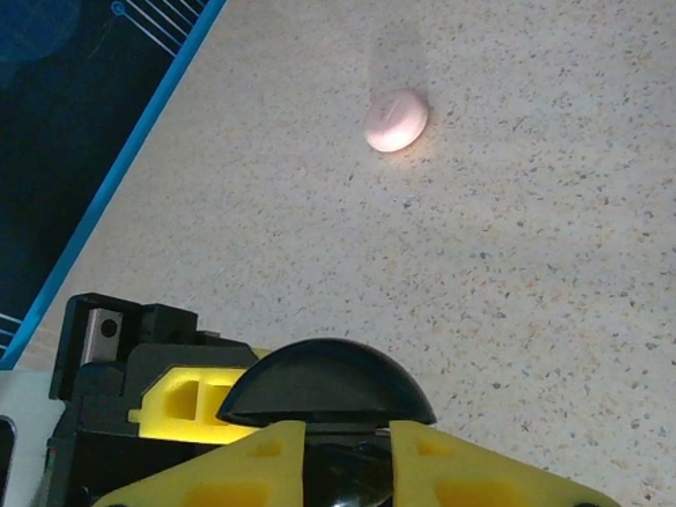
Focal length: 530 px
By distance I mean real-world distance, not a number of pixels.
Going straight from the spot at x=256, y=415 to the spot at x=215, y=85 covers 57.6 centimeters.
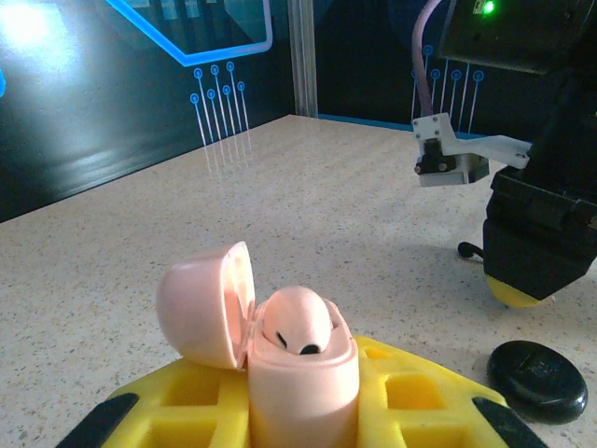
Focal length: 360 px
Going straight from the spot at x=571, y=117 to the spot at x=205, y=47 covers 58.7 centimeters.
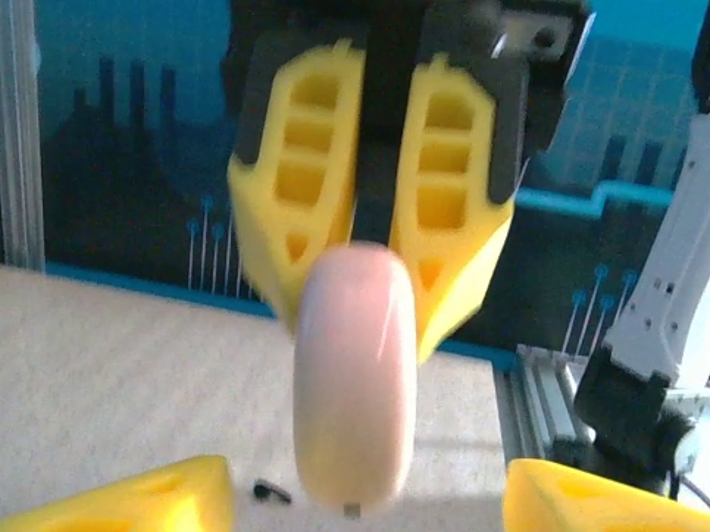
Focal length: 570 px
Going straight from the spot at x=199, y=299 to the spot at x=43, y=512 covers 77.4 centimeters.
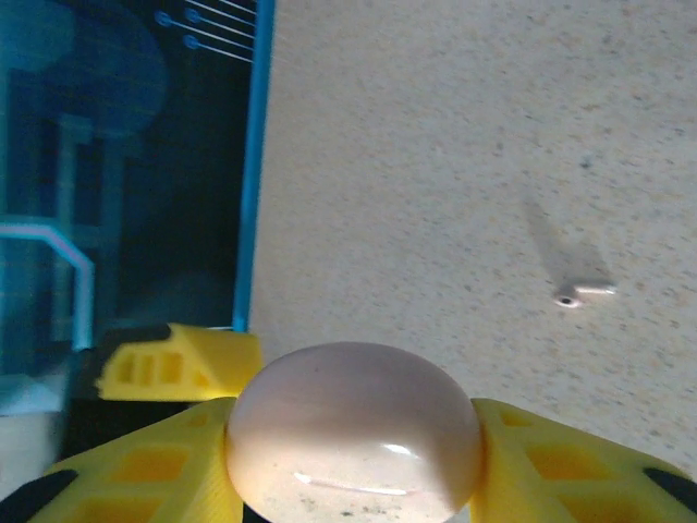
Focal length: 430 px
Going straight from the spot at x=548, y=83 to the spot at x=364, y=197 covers 19.6 centimeters.
